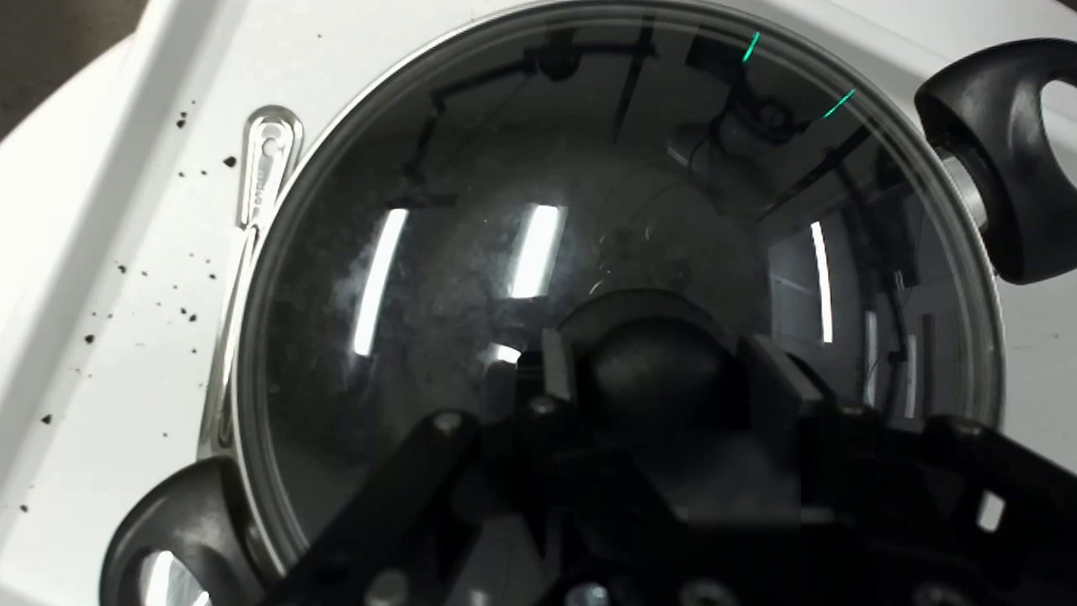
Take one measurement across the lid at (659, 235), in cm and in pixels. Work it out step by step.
True span ≈ 24.1 cm
Opposite edges: (243, 319), (945, 179)
Apparent span = √((945 − 243)² + (319 − 179)²) = 716 px
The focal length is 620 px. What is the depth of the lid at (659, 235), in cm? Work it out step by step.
Depth = focal length × true span / apparent span = 620 × 24.1 / 716 = 20.9 cm
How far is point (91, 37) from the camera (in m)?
1.035
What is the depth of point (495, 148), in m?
0.221
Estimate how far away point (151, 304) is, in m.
0.332
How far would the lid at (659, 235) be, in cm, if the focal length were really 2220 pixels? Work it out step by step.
Depth = focal length × true span / apparent span = 2220 × 24.1 / 716 = 74.7 cm
